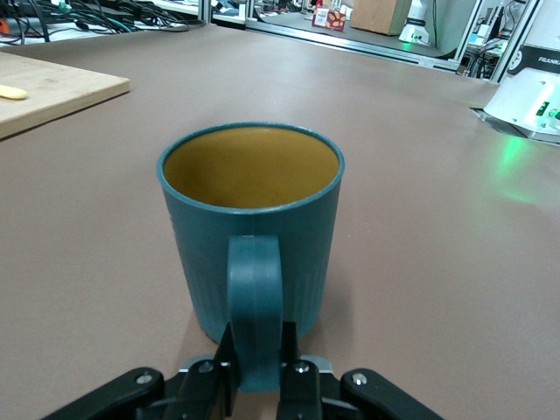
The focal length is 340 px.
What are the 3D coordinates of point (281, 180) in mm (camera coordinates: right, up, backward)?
(-1, 18, -183)

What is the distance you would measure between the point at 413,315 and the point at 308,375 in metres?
0.131

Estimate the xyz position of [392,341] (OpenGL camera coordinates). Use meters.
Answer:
(0.064, -0.075, -0.198)

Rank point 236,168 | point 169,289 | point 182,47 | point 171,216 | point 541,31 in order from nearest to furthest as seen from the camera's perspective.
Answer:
1. point 171,216
2. point 236,168
3. point 169,289
4. point 541,31
5. point 182,47

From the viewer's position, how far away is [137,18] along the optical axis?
1.119 metres

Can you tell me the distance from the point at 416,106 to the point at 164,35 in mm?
756

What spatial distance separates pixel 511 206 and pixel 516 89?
0.424 metres

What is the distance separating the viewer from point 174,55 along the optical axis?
2.559 ft

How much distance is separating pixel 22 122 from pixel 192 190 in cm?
30.0

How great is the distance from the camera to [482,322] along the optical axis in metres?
0.222

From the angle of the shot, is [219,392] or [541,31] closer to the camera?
[219,392]

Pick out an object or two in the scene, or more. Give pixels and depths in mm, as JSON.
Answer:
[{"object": "handle", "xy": [255, 306], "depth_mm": 108}]

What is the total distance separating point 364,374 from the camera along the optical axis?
0.362 ft

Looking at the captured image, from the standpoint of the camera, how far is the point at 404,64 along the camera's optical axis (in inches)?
50.29

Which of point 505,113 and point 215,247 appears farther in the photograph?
point 505,113

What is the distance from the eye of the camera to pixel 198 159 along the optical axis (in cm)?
15.9

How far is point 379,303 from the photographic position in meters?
0.222

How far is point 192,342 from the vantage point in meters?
0.177
